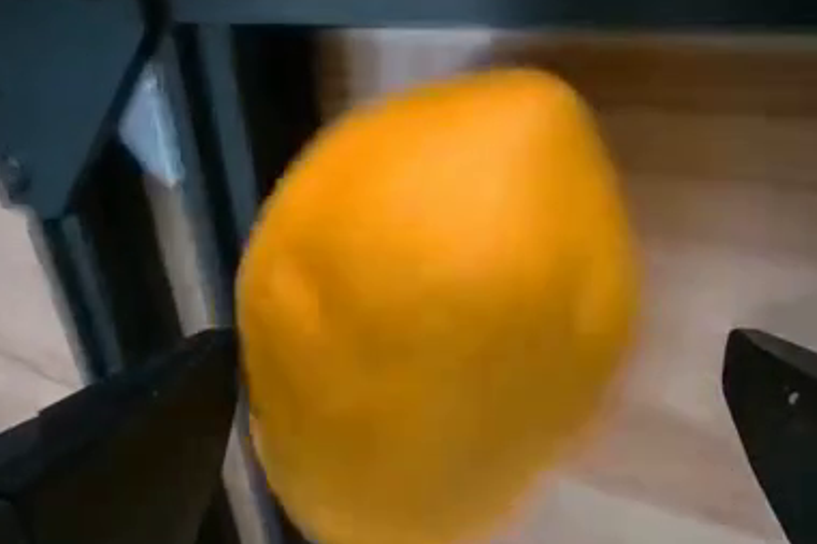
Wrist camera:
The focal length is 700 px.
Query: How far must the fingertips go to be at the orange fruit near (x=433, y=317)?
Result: 31 millimetres.
